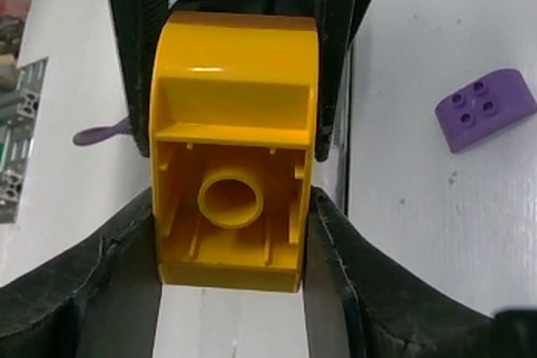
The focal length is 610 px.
Query: Need to know how long the purple brick @ column 494, row 102 is before moving on. In mm, please. Just the number.
Result: 61
Query: Tell me how wide the purple brick @ column 494, row 102 is. In mm, please. Just the number.
Result: 35
